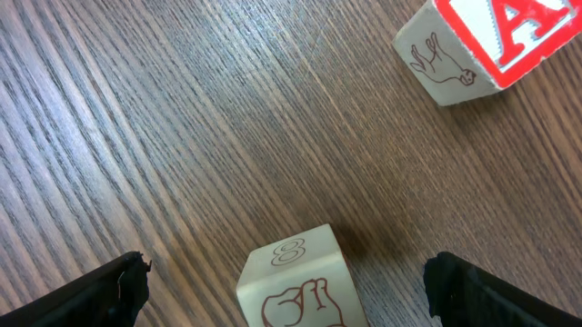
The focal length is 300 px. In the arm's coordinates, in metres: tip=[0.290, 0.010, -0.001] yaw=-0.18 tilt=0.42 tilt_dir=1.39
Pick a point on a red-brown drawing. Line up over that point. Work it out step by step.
Red-brown drawing: at (304, 307)
Going straight down, the gripper lands at: (289, 268)
Error right in the image ~ 0.003 m
Error up in the image ~ -0.001 m
Image right, in the arm's axes = (cos(yaw), sin(yaw)) = (cos(-0.18), sin(-0.18)) = (0.984, -0.179)
Image up, in the arm's axes = (-sin(yaw), cos(yaw)) = (0.179, 0.984)
Move = error right * image right + error up * image up = 0.003 * (0.984, -0.179) + (-0.001) * (0.179, 0.984) = (0.003, -0.002) m
New position = tip + move = (0.290, 0.010) + (0.003, -0.002) = (0.293, 0.008) m
Length of the move = sqrt(0.003**2 + (-0.002)**2) = 0.004 m
Lined up before the move (within 0.02 m)? 0.004 < 0.02, so yes
